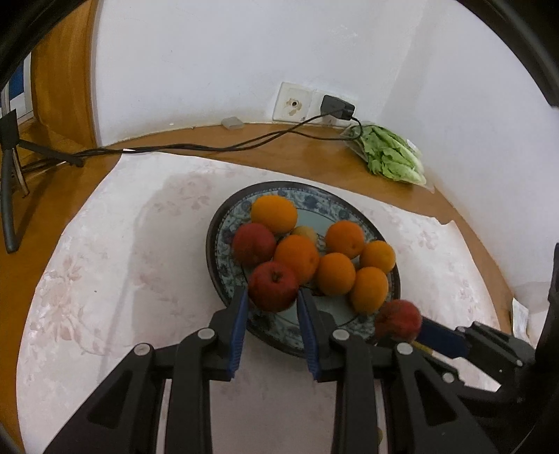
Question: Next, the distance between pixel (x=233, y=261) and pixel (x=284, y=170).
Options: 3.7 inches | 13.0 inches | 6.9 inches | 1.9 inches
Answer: 6.9 inches

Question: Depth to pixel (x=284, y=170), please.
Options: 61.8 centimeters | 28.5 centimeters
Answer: 28.5 centimeters

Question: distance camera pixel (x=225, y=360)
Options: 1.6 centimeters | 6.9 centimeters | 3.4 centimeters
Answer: 6.9 centimeters

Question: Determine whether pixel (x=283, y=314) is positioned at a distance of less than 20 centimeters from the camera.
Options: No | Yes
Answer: Yes

